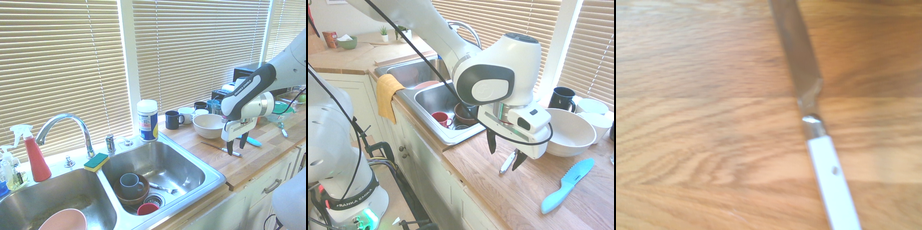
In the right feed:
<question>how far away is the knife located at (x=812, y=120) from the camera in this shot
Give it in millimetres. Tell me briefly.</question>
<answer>Roughly 179 mm from the viewpoint.</answer>
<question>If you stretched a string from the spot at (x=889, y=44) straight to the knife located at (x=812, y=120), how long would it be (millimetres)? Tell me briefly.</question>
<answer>Around 69 mm, point to point.</answer>
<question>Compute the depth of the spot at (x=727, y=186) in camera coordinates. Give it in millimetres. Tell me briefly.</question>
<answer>The depth is 177 mm.</answer>
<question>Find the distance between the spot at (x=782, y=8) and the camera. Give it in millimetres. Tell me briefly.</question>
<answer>About 186 mm.</answer>
